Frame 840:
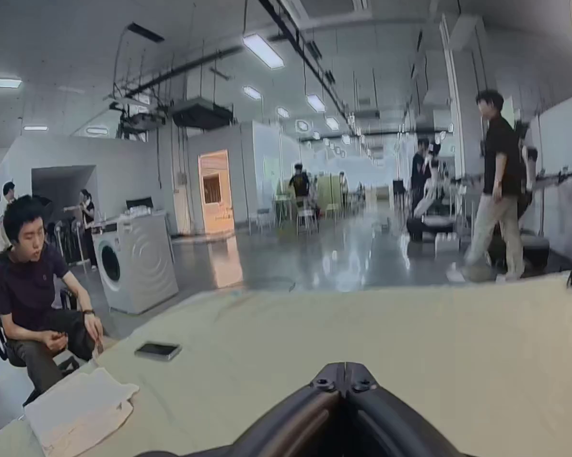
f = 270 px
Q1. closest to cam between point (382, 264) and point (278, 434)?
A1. Point (278, 434).

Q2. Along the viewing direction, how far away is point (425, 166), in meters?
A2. Approximately 3.59 metres.

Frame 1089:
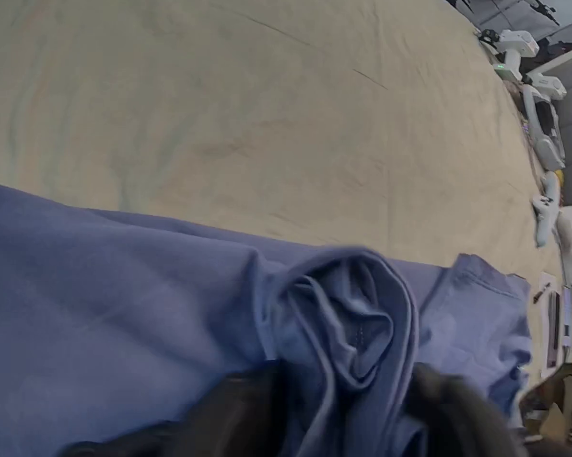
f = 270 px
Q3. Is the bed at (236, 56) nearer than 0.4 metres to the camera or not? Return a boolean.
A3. True

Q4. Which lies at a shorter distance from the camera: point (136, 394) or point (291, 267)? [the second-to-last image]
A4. Point (136, 394).

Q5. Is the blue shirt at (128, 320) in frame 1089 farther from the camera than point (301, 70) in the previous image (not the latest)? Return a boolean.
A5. False

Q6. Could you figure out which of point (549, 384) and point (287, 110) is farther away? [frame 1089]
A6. Point (549, 384).

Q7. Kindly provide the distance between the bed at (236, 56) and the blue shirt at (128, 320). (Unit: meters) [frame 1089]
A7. Approximately 0.18 metres.

